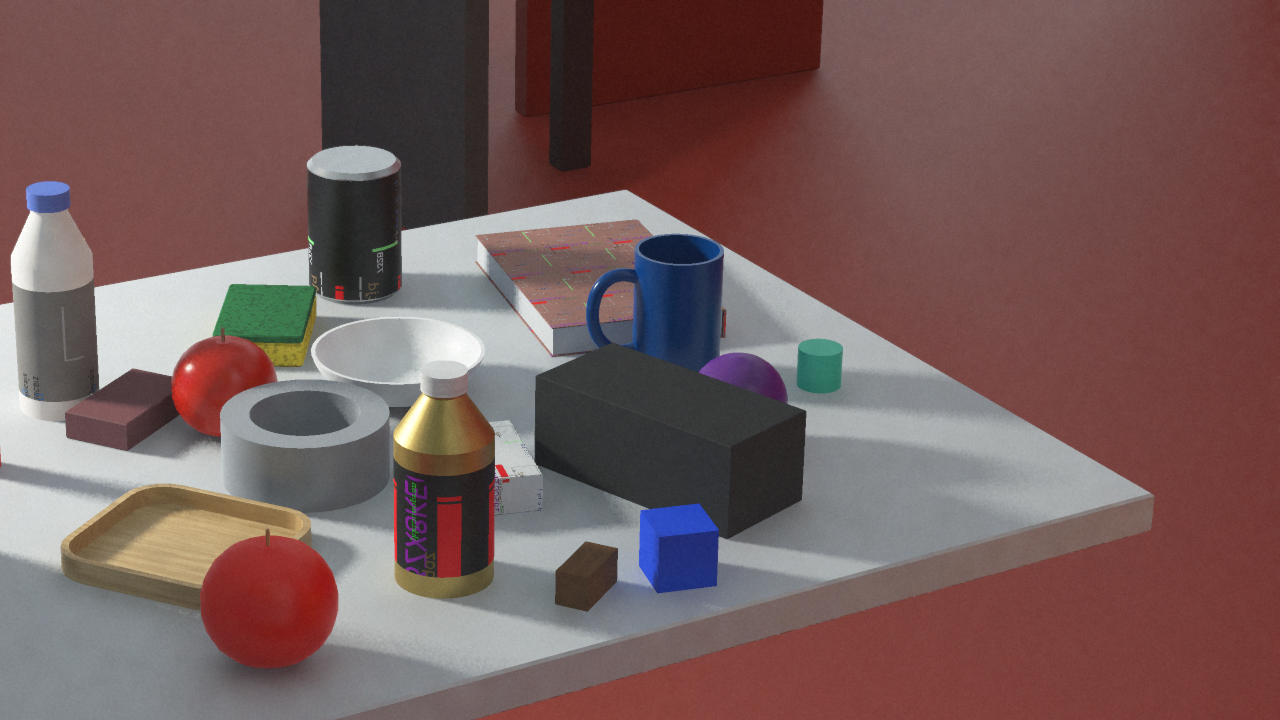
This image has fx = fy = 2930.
Okay, the block at (678, 548) versus the sponge at (271, 319): which one's closer to the camera? Answer in a sentence.
Answer:
Pretty sure it's the block.
Between the box at (123, 411) and the spot at pixel (167, 264), which is at greater depth? Tell me briefly.
Answer:
the spot at pixel (167, 264)
So is the spot at pixel (904, 17) further from the camera than 900 centimeters, would you say? (yes/no)
Answer:
No
Estimate how far from the lens the spot at pixel (213, 475) is. (Unit: cm) Answer in a sentence.
Answer:
I'd say 203 centimeters.
Which is nearer to the camera, would you say: the spot at pixel (515, 195) or the spot at pixel (225, 448)? Tell me briefly.
Answer:
The spot at pixel (225, 448), it seems.
what is distance of the spot at pixel (332, 250) to the camera
(Unit: cm) Answer in a sentence.
Answer:
It's 230 centimeters away.
What's the camera's distance to the spot at pixel (75, 421)? (Unit: cm) Tell me briefly.
Answer:
Estimated at 207 centimeters.
Measure the box at (123, 411) to the block at (678, 548), straight line. (Unit: cm) Answer in a sentence.
Answer:
The distance is about 44 centimeters.
